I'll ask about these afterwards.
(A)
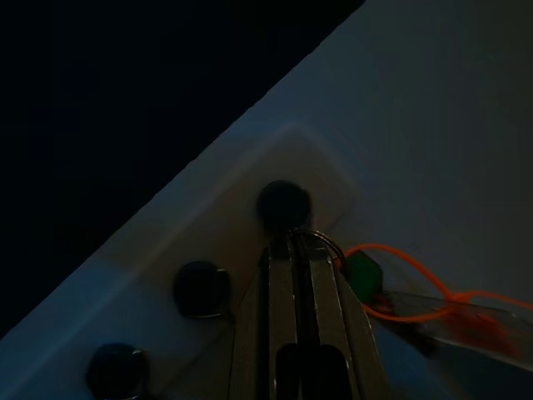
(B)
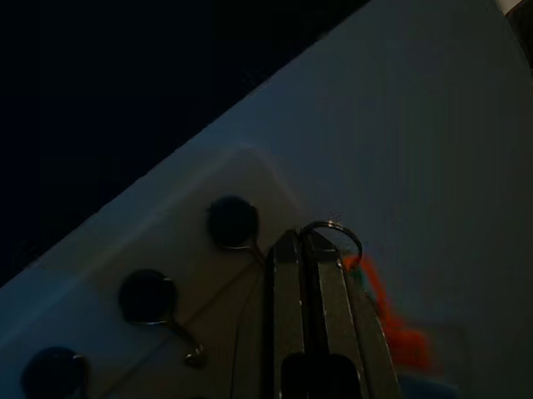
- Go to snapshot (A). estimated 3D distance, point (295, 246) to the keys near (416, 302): 4.3 centimetres
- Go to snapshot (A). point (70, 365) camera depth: 10.8 centimetres
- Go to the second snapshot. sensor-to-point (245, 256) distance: 13.2 centimetres
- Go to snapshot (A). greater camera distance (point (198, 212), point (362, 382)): point (198, 212)
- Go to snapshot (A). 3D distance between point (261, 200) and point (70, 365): 8.2 centimetres
